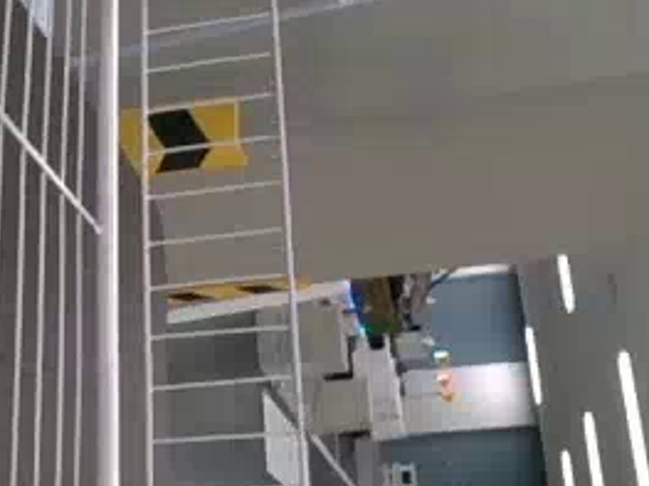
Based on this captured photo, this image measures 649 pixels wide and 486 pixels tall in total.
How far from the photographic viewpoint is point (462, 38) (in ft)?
5.533

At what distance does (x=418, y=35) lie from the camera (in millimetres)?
1700

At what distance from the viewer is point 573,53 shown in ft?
5.404

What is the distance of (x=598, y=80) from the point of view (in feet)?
5.301
